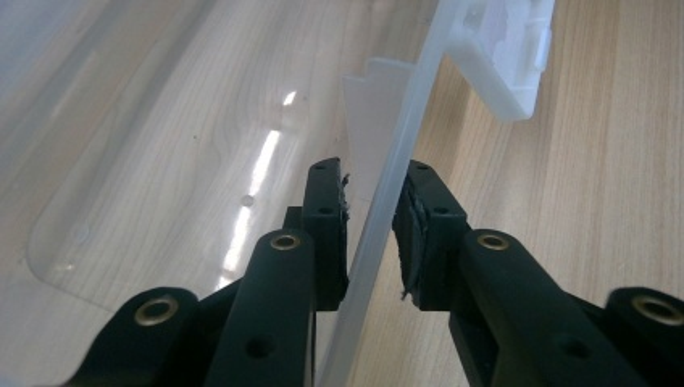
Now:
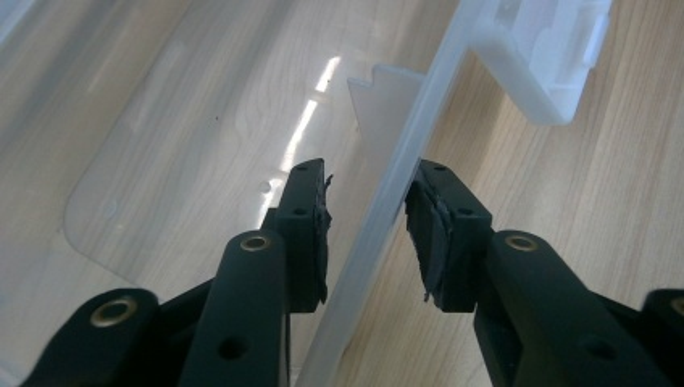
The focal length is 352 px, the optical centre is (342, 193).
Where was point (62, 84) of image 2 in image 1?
[24, 111]
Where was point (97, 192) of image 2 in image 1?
[66, 218]
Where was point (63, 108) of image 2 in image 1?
[26, 135]
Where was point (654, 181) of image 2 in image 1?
[602, 173]
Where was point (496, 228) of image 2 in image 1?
[472, 225]
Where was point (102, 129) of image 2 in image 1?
[71, 154]
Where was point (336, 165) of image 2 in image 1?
hidden
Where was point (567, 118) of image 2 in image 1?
[528, 113]
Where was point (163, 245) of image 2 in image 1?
[142, 267]
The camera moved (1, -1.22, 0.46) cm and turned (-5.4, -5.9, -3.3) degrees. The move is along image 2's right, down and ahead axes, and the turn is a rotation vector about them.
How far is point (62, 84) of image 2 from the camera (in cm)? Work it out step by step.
In image 1: (24, 111)
Lens distortion: small
Without the rotation = (24, 111) rotated by (5.4, 5.9, 3.3) degrees = (83, 67)
Parallax in x = 83 − 62 = 21 px
Pixels from centre = 83 − 342 = -259 px
Depth = (focal length × move right − pixels from centre × move ahead) / parallax = (352 × 1 − (-259) × 0.46) / 21 = (352 − (-119.14)) / 21 = 471.14 / 21 = 22.4 cm
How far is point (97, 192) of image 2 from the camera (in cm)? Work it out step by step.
In image 1: (66, 218)
Lens distortion: small
Without the rotation = (66, 218) rotated by (5.4, 5.9, 3.3) degrees = (120, 170)
Parallax in x = 120 − 97 = 23 px
Pixels from centre = 120 − 342 = -222 px
Depth = (focal length × move right − pixels from centre × move ahead) / parallax = (352 × 1 − (-222) × 0.46) / 23 = (352 − (-102.12)) / 23 = 454.12 / 23 = 19.7 cm
